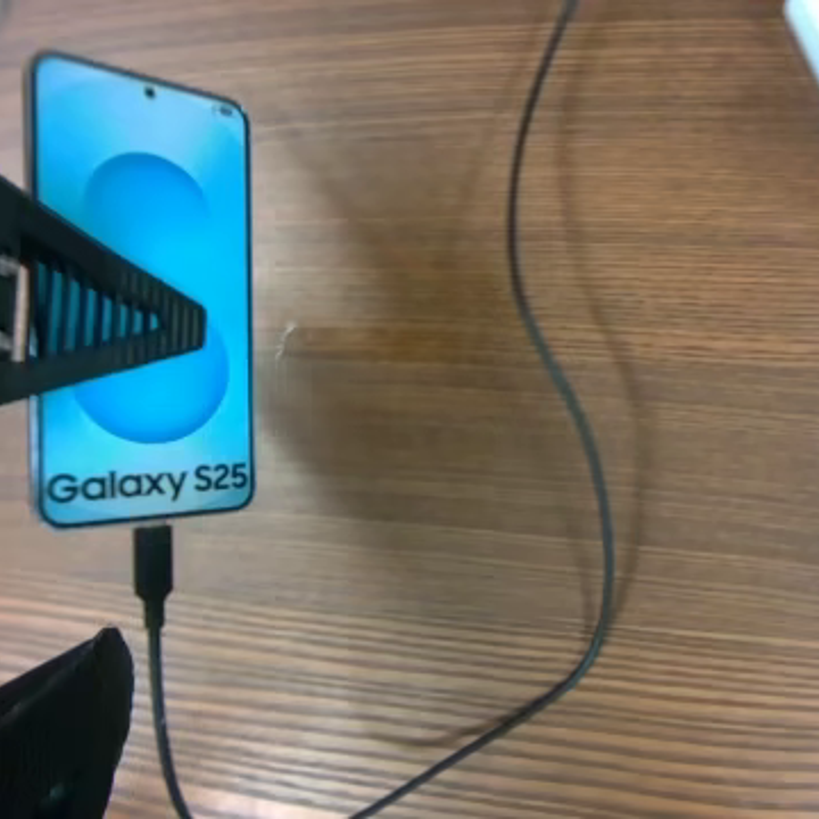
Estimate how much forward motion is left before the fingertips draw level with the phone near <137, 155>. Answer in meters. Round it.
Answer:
0.17 metres
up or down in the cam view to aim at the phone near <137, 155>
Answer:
up
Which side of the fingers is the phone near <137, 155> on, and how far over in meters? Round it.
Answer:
left 0.11 metres
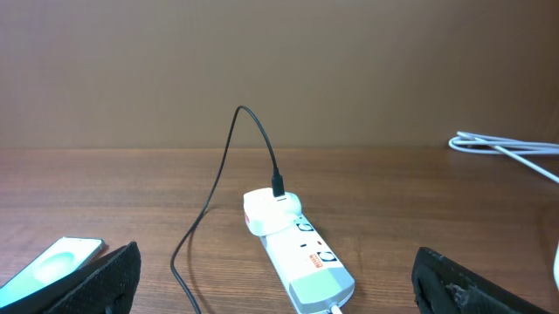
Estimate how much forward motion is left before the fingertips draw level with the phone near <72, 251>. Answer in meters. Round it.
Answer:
0.20 metres
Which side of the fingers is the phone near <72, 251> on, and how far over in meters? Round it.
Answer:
left 0.26 metres
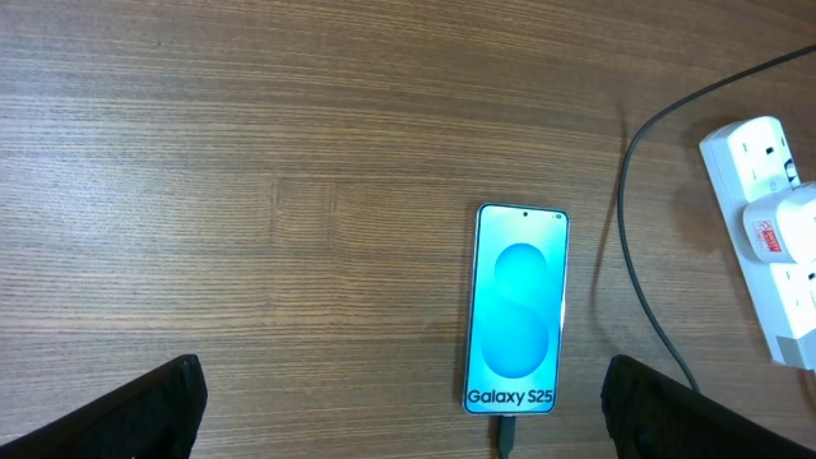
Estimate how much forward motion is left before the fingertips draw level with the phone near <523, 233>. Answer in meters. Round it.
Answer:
0.19 metres
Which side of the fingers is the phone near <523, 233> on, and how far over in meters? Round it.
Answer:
right 0.08 metres
